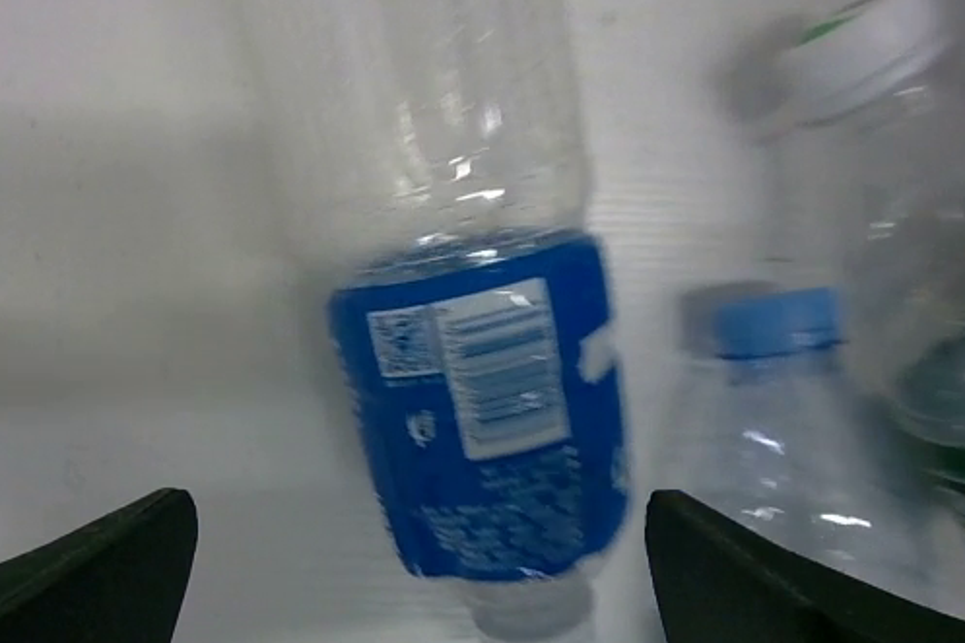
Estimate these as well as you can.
The axial distance from the jaws to the blue-labelled bottle located at [414, 63] is 10.4 cm.
Centering the tool tip on the blue-labelled bottle located at [414, 63] calls for a sideways translation of 0.2 cm left.
